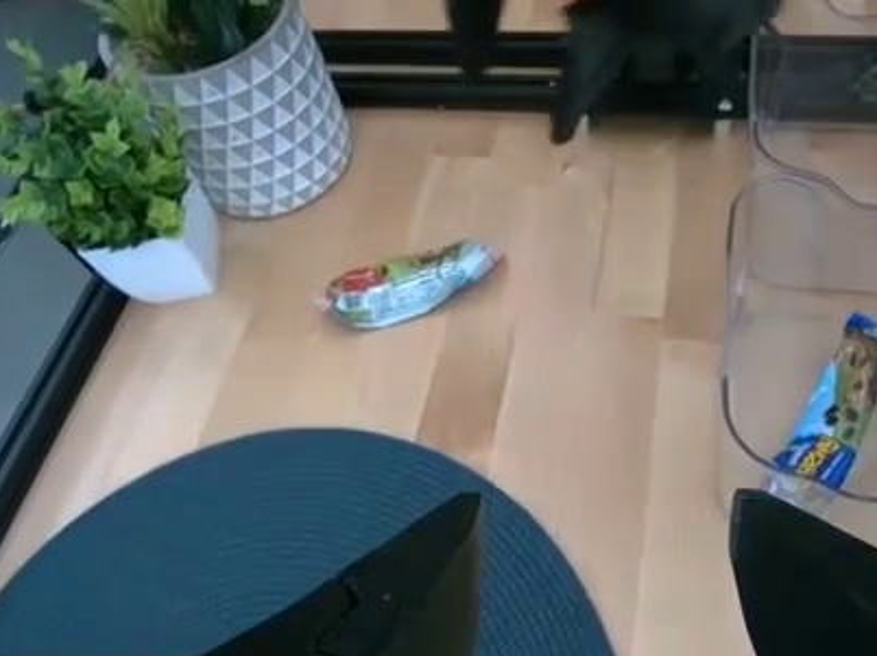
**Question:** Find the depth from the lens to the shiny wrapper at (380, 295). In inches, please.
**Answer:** 18.3 inches

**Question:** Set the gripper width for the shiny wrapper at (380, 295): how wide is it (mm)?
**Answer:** 39 millimeters

